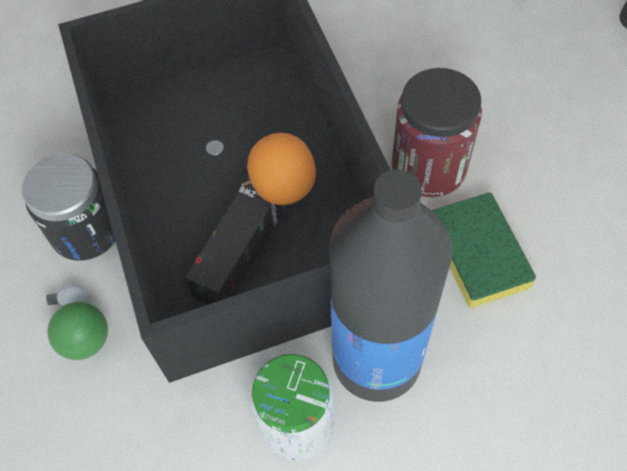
> what is distance of the box located at [233, 246] to the camera
That's 30.1 in.
> What depth does the camera see the jar located at [436, 129] at?
Somewhere near 29.0 in.
> the depth at the bulb located at [67, 295]?
It's about 30.4 in away.
> What is the distance between the camera and the ball located at [77, 330]?
About 28.4 in.
> Straight-line distance, the box located at [233, 246] to the ball located at [77, 330]?
They're about 6.6 in apart.
> The surface at [577, 80] and the surface at [371, 382]: which of them is farther from the lens?
I think the surface at [577, 80].
